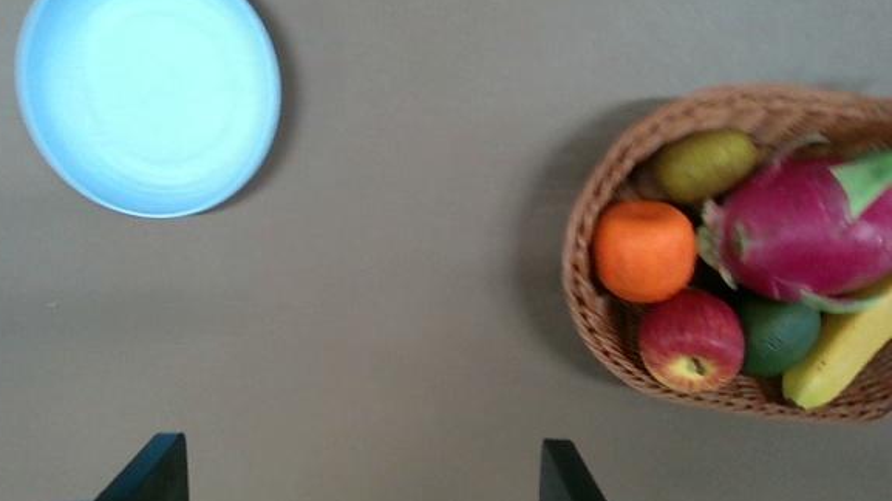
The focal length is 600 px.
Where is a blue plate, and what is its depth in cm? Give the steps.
Location: (147, 82)
Edge pixels: (16, 82), (280, 82)
Span in pixels = 280 - 16 = 264 px
Physical span: about 20.1 cm
Distance = focal length * physical span / span in pixels = 600 * 20.1 / 264 = 45.7 cm
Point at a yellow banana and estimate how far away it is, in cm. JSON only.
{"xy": [841, 351], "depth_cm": 45.3}
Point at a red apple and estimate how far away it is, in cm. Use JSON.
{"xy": [691, 339], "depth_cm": 41.6}
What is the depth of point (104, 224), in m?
0.503
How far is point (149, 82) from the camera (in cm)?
46.9
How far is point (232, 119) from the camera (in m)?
0.470
